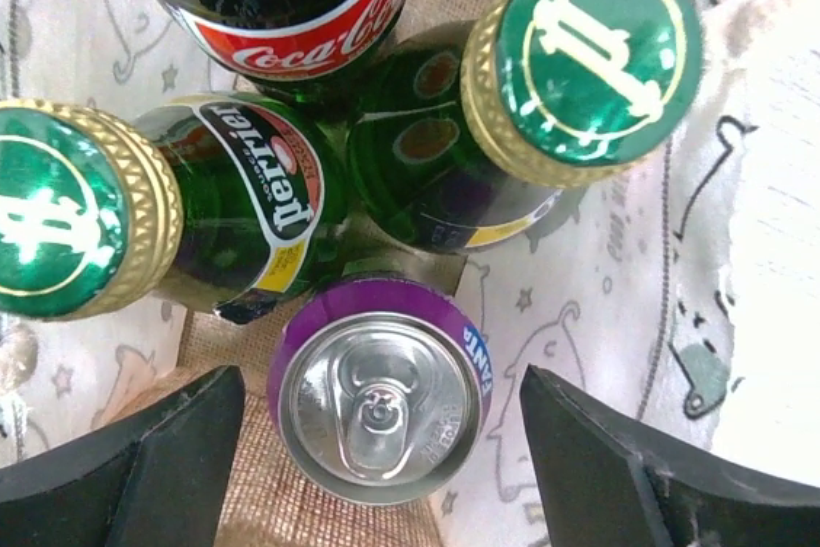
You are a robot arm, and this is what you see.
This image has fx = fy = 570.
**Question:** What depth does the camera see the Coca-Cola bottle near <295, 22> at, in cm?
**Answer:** Estimated at 10.0 cm.

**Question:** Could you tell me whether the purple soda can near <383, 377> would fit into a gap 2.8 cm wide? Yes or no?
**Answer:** No.

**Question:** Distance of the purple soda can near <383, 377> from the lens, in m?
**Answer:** I'd say 0.148 m.

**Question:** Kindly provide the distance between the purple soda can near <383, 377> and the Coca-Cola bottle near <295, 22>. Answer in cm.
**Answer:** Best guess: 8.4 cm.

